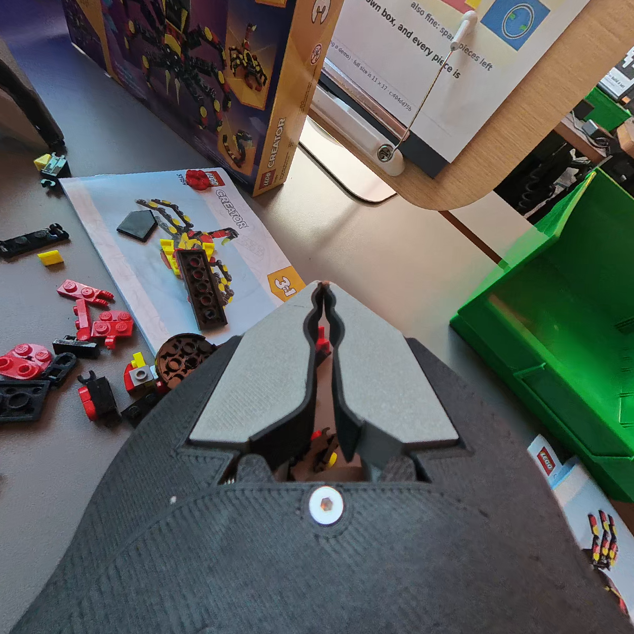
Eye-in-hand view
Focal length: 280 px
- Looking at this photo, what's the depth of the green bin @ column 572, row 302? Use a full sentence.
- Measured from the camera, the green bin @ column 572, row 302 is 353 mm away.
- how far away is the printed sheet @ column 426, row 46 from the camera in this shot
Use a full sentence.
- In this image, the depth of the printed sheet @ column 426, row 46 is roughly 187 mm.
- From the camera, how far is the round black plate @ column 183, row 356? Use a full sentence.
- In this image, the depth of the round black plate @ column 183, row 356 is roughly 146 mm.
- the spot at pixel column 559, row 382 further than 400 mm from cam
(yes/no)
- no
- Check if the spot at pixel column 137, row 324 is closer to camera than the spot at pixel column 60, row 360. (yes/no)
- no
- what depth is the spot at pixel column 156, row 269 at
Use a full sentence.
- The spot at pixel column 156, row 269 sits 170 mm from the camera.
